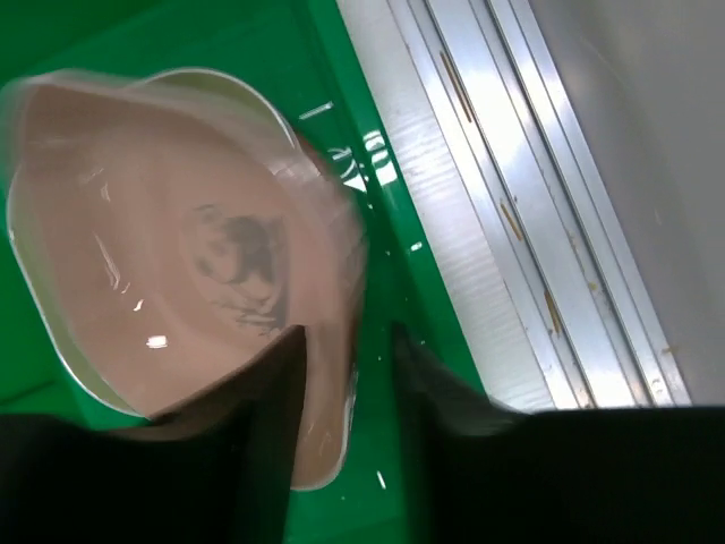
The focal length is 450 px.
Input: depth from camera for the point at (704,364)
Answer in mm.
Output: 239 mm
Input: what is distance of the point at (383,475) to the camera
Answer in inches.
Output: 10.1 in
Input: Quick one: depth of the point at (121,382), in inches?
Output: 8.2 in
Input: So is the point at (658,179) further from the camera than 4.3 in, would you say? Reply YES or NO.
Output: YES
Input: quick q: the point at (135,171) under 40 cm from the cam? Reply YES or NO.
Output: YES
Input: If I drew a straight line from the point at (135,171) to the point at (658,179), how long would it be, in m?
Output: 0.251 m
